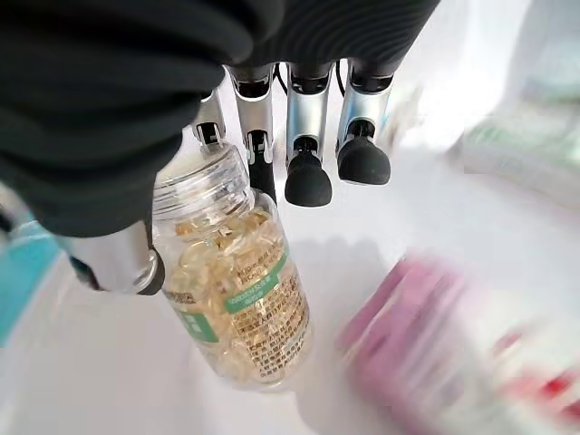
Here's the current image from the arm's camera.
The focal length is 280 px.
distance from camera to point x=360, y=113? Use mm. Answer: 98 millimeters
distance from camera to the bottle @ x=238, y=288? Use mm. Answer: 80 millimeters
distance from camera to point x=354, y=107? Use mm. Answer: 97 millimeters
distance from camera to point x=198, y=269? Use mm. Answer: 79 millimeters
distance from camera to point x=512, y=304? Use mm. Answer: 127 millimeters
distance from camera to point x=250, y=314? Use mm. Answer: 84 millimeters
